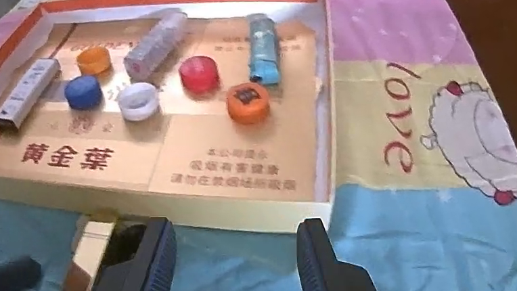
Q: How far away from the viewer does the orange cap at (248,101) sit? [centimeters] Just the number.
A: 28.3
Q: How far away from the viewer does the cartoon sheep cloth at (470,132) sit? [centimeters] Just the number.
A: 26.7
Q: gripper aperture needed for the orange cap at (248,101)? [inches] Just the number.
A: 1.1
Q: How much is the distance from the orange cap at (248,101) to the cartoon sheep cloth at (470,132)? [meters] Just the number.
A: 0.161
